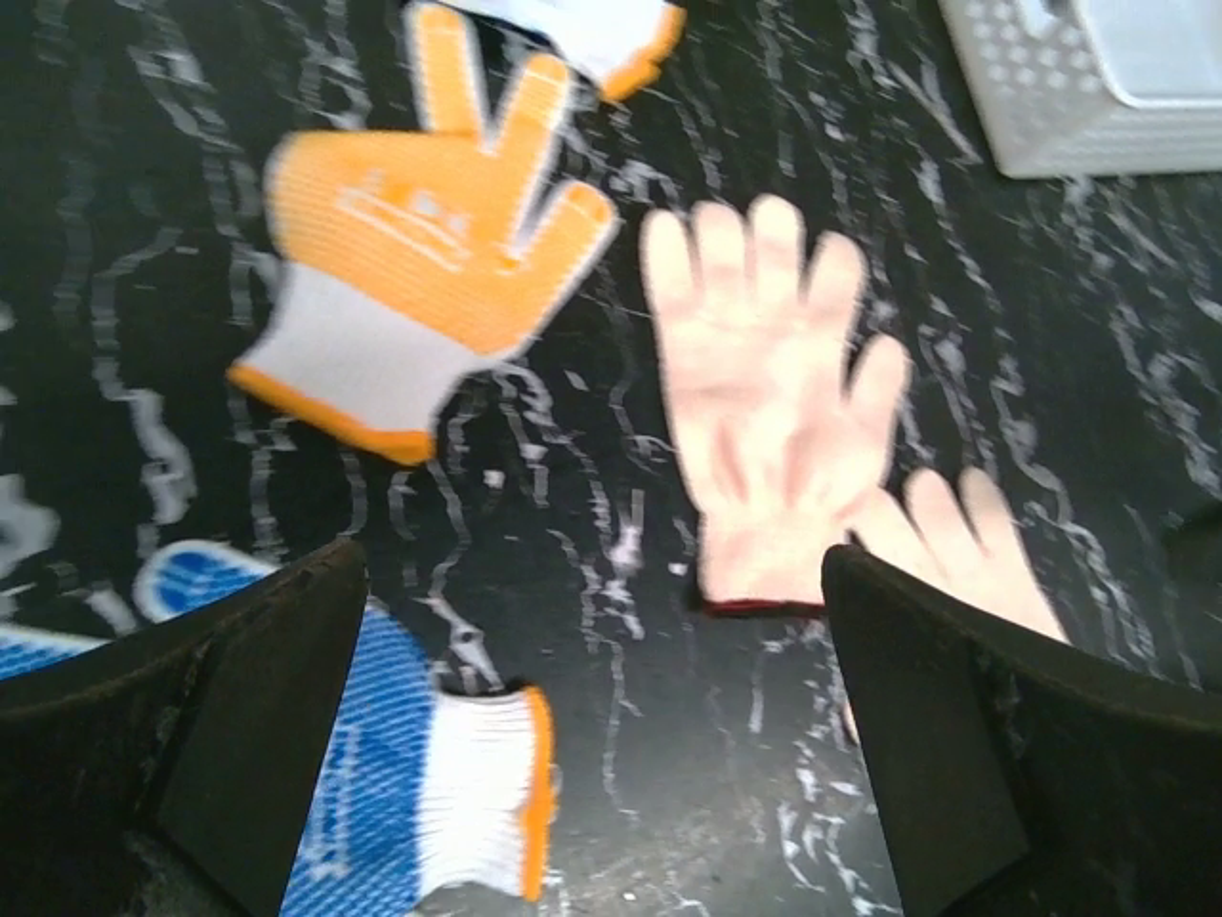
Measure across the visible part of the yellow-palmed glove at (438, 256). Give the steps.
True size ≈ 12.3 cm
Edges: (293, 135), (533, 334)
Size in pixels = √((533 - 293)² + (334 - 135)²) = 312 px
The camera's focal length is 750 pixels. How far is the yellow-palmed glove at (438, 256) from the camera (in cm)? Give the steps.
Depth = focal length × true size / size in pixels = 750 × 12.3 / 312 = 29.6 cm
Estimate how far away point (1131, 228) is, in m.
0.50
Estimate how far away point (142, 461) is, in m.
0.27
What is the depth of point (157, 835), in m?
0.08
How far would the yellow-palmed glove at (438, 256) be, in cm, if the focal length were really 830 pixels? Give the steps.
Depth = focal length × true size / size in pixels = 830 × 12.3 / 312 = 32.7 cm
